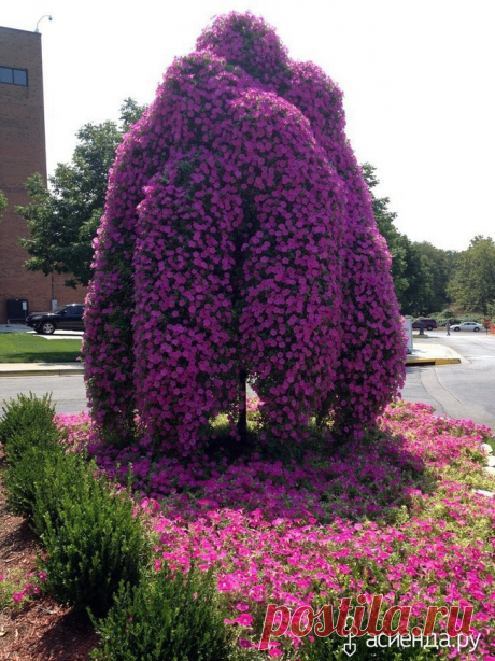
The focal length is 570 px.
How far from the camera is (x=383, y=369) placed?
555cm

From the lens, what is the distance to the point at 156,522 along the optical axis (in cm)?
377

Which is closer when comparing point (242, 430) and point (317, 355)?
point (317, 355)

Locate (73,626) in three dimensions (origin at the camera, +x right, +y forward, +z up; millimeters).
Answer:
(-882, 2906, -1499)

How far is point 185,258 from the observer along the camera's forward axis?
490 centimetres

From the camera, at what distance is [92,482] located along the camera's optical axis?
3.61 metres

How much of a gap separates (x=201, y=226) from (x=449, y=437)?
3836 mm

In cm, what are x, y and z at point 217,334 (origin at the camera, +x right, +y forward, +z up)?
(-25, 486, -3)

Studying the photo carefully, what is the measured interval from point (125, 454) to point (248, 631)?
9.35 feet

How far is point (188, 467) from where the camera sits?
4914mm

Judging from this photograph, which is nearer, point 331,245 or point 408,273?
point 331,245

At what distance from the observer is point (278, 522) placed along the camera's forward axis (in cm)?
380

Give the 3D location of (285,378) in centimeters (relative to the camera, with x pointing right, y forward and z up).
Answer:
(33, 489, -41)

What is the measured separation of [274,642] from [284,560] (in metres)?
0.81

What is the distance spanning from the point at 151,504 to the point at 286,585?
1.36 metres

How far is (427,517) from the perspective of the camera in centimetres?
413

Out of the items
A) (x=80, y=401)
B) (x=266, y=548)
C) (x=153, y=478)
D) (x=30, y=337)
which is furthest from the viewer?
(x=30, y=337)

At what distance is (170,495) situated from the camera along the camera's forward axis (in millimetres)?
4371

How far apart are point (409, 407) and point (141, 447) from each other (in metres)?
4.39

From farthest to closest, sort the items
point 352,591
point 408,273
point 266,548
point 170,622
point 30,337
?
point 408,273 → point 30,337 → point 266,548 → point 352,591 → point 170,622

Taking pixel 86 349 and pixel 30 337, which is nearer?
pixel 86 349

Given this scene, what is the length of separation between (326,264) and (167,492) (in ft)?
7.70

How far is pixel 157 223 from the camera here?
16.2 feet
